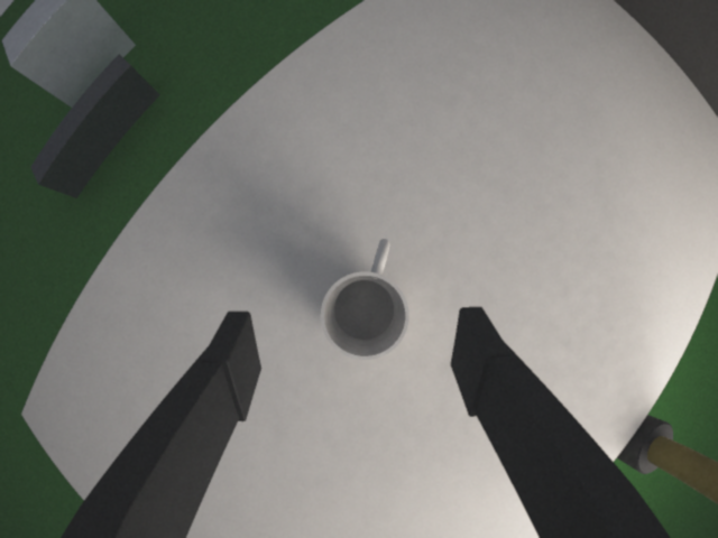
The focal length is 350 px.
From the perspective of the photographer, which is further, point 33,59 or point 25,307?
point 25,307

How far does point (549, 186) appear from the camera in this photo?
389 millimetres

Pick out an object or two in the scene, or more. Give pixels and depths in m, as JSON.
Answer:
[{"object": "mug", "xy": [366, 312], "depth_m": 0.377}]

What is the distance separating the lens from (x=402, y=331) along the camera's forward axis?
275 mm

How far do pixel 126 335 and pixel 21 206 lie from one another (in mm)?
1775

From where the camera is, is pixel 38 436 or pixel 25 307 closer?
pixel 38 436

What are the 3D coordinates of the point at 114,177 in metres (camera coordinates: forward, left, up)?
(1.205, 1.061, 0.398)

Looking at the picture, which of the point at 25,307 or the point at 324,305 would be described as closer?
the point at 324,305

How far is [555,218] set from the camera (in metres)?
0.387

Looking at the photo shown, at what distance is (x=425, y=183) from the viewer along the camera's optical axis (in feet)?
1.281

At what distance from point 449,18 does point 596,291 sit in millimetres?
443

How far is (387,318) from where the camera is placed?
14.81 inches

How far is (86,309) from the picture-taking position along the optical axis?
38.4 cm

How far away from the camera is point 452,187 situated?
0.390 m

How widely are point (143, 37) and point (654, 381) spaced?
227.3 cm

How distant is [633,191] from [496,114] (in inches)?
9.52

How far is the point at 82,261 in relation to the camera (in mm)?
1181

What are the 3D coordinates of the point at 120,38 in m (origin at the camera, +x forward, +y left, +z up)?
(1.147, 1.179, 1.140)
